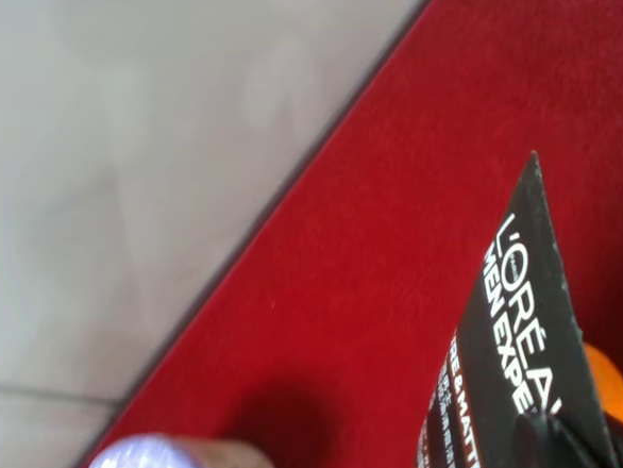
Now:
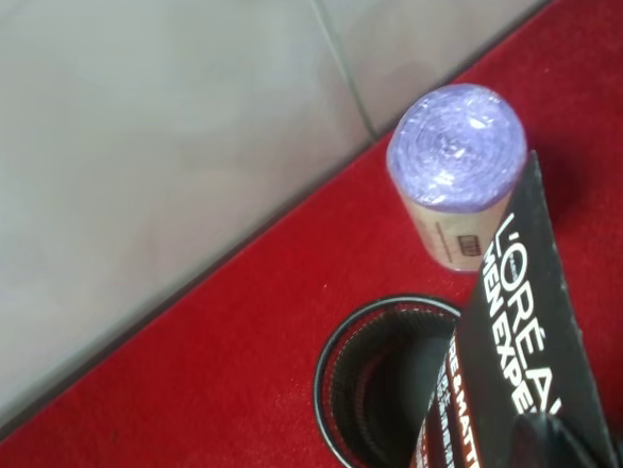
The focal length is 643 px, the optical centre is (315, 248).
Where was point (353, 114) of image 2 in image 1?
[73, 416]
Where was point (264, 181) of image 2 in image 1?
out of view
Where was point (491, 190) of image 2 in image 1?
out of view
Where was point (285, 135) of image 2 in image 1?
out of view
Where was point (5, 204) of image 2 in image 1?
out of view
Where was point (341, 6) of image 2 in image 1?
out of view
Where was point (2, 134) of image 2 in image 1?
out of view
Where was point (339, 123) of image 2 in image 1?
[58, 432]
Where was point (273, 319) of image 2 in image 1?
out of view
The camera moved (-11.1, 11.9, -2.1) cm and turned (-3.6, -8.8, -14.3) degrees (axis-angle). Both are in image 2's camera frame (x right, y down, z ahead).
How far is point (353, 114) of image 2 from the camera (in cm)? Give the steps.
Match in image 1: (73, 416)
Lens distortion: small
Corrected for the turn = (73, 416) rotated by (3.6, 8.8, 14.3) degrees = (155, 318)
Shift in y = 318 - 114 = 204 px
Pixels from centre = 318 - 248 = 70 px
Depth = (focal length · move down - pixels from centre · move ahead) / shift = (643 · 11.9 - 70 · (-2.1)) / 204 = (7651.7 - (-147)) / 204 = 7798.7 / 204 = 38.2 cm
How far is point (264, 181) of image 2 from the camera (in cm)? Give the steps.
Match in image 1: out of view, so can't triangulate
Depth by eye ≈ 38.4 cm
